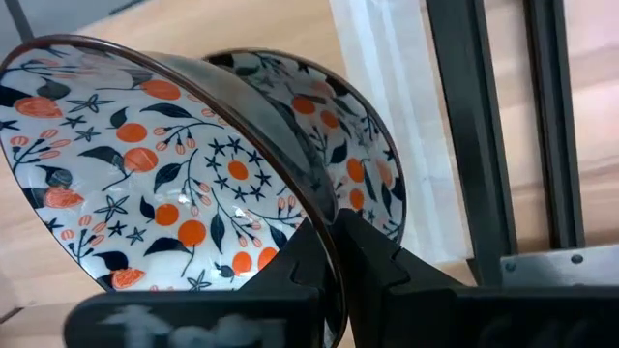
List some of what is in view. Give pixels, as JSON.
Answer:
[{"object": "floral bowl", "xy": [155, 165]}]

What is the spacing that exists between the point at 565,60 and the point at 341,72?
0.22 m

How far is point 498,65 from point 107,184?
31.6 centimetres

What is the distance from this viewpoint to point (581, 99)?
27.4 centimetres

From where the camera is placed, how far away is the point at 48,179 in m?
0.14

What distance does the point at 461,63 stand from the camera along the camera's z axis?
0.429 feet

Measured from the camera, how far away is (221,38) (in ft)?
0.61

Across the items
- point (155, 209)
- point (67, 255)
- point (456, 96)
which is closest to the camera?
point (456, 96)

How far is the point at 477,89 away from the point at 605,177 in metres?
0.14

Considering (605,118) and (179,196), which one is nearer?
(179,196)

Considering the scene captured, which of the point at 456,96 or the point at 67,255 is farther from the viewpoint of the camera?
the point at 67,255

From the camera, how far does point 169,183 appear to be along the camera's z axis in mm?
153

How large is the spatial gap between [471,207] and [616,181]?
24.5 centimetres

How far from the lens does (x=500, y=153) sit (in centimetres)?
29.3

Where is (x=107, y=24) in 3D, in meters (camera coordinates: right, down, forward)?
(-0.128, -0.096, 0.199)

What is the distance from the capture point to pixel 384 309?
0.204ft

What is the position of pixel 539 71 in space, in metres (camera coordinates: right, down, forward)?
(0.202, -0.090, 0.272)

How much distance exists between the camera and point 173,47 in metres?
0.19
